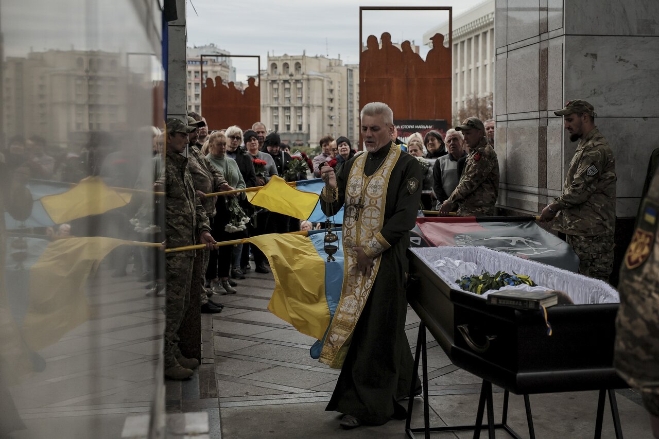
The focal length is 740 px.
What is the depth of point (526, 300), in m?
2.83
